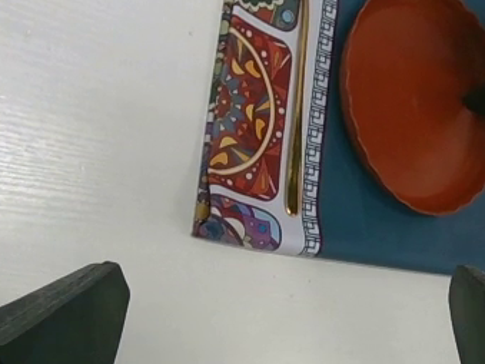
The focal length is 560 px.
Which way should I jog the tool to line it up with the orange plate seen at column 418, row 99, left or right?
right
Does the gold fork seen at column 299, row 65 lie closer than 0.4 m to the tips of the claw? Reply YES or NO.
YES
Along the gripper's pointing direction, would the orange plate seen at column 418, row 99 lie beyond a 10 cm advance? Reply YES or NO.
YES
